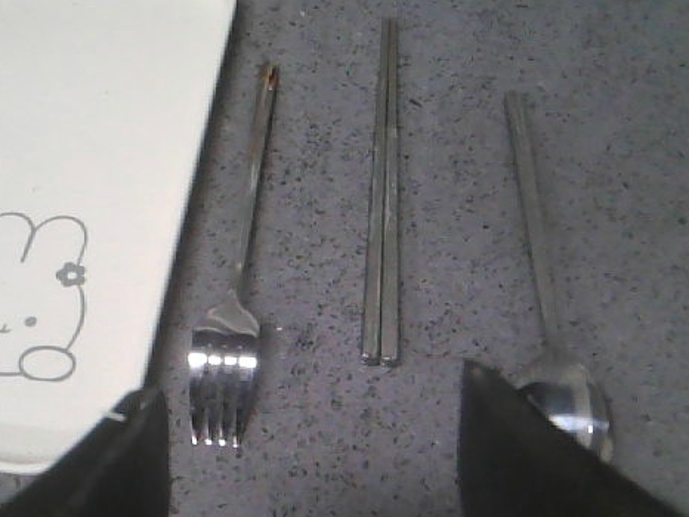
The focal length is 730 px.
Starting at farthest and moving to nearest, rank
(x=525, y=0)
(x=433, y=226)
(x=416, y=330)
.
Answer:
(x=525, y=0) → (x=433, y=226) → (x=416, y=330)

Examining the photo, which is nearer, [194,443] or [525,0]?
[194,443]

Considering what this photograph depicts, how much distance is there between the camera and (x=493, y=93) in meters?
0.35

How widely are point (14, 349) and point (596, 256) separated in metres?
0.23

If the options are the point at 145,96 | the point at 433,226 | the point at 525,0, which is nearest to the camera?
the point at 433,226

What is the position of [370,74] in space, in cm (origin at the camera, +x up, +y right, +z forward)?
(8.9, 1.2, 35.0)

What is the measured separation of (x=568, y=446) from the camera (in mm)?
92

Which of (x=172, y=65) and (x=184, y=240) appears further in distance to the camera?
(x=172, y=65)

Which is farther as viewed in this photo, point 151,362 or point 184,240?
point 184,240

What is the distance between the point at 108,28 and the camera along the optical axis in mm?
356

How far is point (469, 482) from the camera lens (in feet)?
0.37

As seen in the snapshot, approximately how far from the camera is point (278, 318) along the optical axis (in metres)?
0.28

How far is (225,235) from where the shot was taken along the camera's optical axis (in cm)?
29.9

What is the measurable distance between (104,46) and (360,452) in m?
0.23

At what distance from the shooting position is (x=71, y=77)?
13.33 inches

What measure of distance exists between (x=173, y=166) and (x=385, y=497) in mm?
163

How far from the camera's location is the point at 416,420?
263 millimetres

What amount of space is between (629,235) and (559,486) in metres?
0.25

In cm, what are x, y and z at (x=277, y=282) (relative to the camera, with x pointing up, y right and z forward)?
(-1.0, -2.7, 28.9)

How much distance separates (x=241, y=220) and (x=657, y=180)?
0.590 ft

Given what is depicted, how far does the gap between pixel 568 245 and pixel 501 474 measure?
0.22 m

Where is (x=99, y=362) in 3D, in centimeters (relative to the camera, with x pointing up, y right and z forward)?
(-3.8, -9.0, 26.6)

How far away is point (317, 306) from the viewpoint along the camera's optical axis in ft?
0.93
